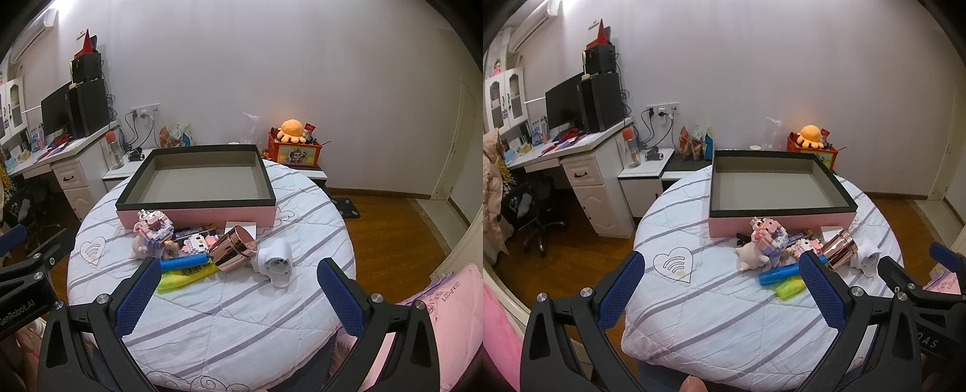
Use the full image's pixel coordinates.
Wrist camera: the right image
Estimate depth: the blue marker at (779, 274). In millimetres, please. 233 millimetres
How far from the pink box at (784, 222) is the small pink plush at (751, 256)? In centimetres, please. 8.9 centimetres
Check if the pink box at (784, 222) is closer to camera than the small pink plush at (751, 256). no
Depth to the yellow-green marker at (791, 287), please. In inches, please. 8.7 inches
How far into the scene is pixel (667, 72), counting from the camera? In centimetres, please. 101.4 centimetres
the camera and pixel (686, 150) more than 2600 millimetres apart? no
